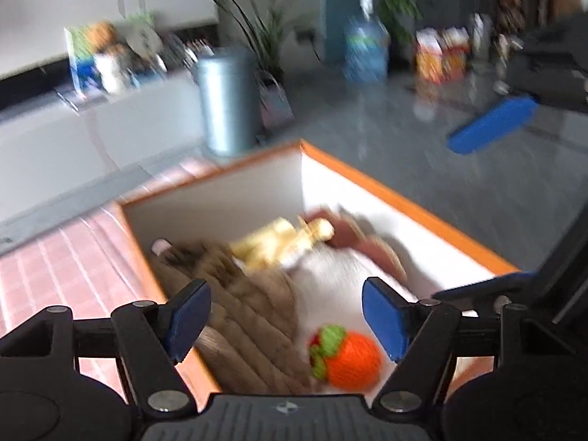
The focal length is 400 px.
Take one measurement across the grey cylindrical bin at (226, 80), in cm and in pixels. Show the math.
Actual size ~ 23.5 cm
Edges: (201, 105), (259, 98)
Size in the image = sqrt((259 - 201)**2 + (105 - 98)**2) = 58 px
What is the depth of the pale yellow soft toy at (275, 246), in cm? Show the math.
Actual size ~ 7.6 cm
Edges: (244, 264), (326, 220)
Size in the image = sqrt((326 - 244)**2 + (264 - 220)**2) = 93 px
Depth = focal length * actual size / size in the image = 400 * 7.6 / 93 = 32.7 cm
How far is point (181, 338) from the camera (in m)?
0.103
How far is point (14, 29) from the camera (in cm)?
119.1
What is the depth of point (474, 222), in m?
1.157
